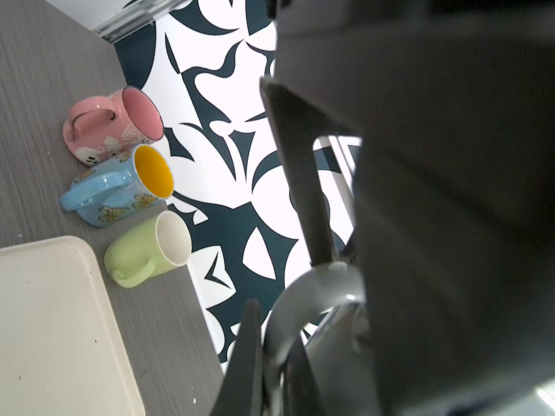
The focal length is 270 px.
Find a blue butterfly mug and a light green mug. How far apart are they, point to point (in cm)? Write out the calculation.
Blue butterfly mug: at (125, 184), depth ≈ 35.4 cm
Light green mug: at (153, 249), depth ≈ 36.9 cm
Offset across the image ≈ 8.9 cm
Depth offset = 36.9 − 35.4 = 1.5 cm
Distance = √(offset across the image² + depth offset²) = √(8.9² + 1.5²) = 9.0 cm
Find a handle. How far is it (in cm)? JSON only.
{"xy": [82, 196], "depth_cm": 32.5}
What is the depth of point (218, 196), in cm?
62.6
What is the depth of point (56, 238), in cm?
33.3
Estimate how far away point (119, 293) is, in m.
0.405
